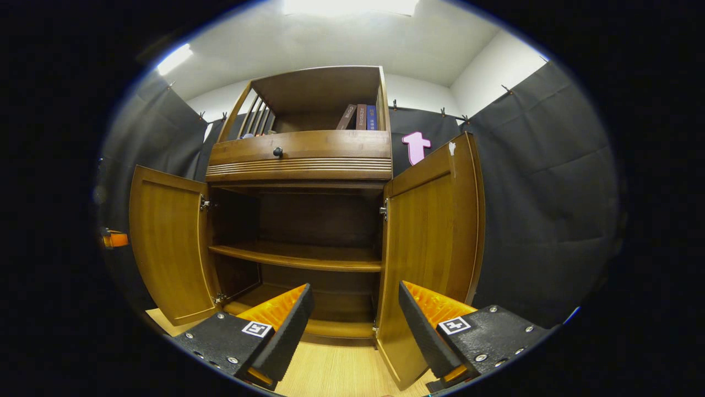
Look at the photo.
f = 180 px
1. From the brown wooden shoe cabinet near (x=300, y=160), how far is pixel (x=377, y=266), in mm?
358 millimetres
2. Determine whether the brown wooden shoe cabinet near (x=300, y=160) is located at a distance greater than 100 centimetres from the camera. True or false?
false
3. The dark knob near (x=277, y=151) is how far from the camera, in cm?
40.7 centimetres
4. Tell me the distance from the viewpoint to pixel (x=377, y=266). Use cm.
40.0 centimetres
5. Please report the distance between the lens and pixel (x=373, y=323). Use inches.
16.7 inches
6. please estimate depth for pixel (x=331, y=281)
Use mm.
725 millimetres
